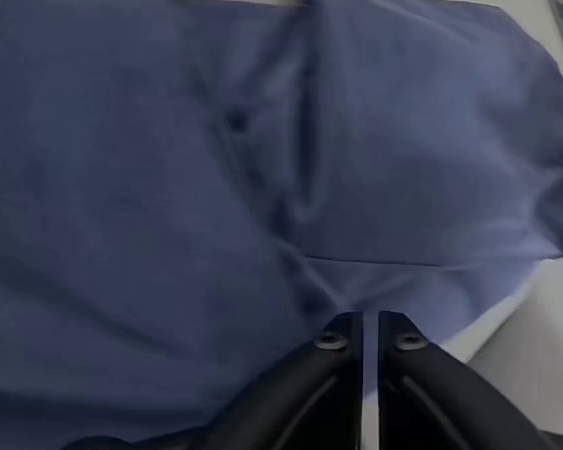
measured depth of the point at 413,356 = 3 inches
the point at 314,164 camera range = 5 inches
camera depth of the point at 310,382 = 3 inches
